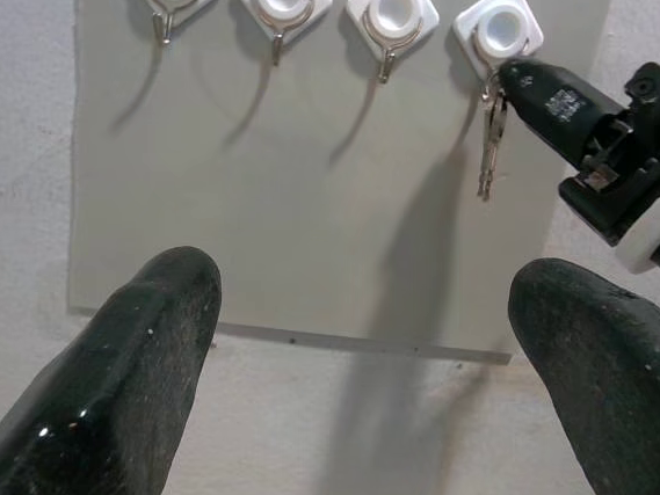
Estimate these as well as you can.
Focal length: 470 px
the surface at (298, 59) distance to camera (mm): 265
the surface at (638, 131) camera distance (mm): 181
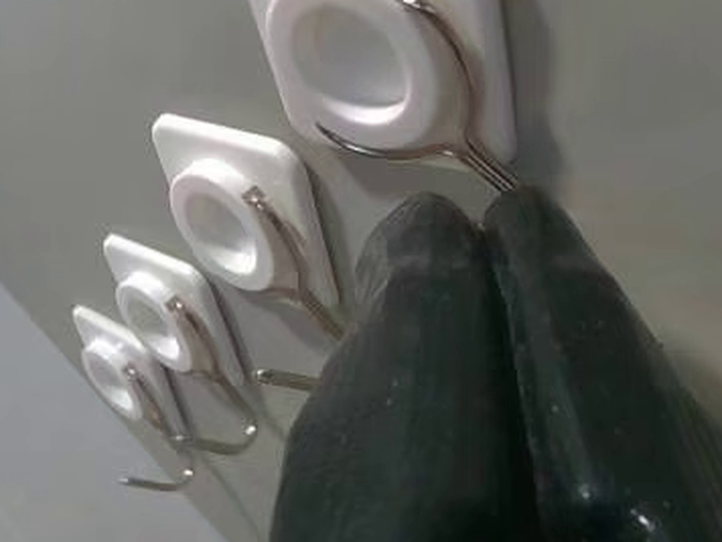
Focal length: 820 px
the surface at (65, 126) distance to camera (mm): 207
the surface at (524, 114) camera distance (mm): 110
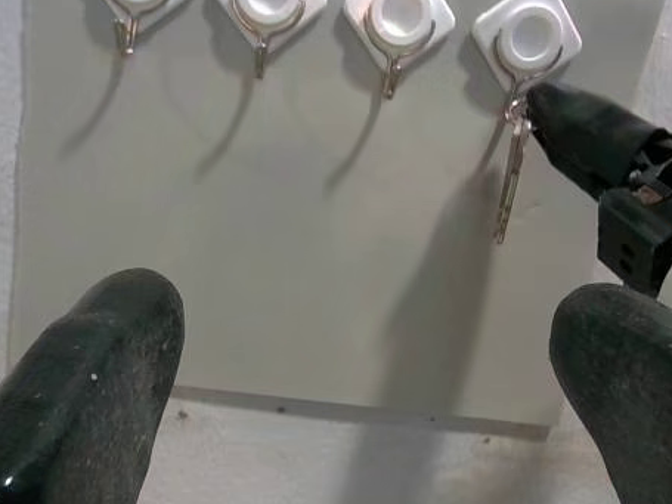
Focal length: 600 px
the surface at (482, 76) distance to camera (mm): 292
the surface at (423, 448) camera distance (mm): 334
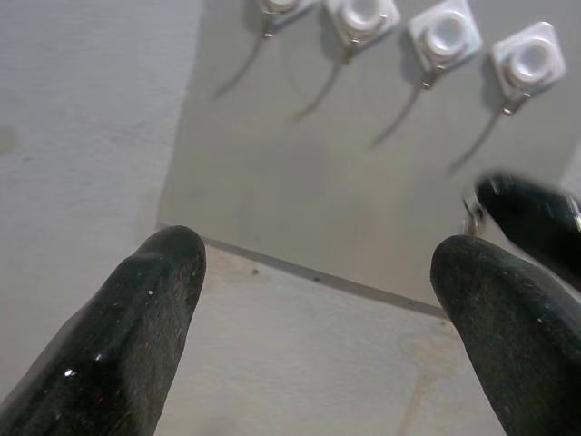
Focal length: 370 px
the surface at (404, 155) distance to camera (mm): 286
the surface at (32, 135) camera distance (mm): 301
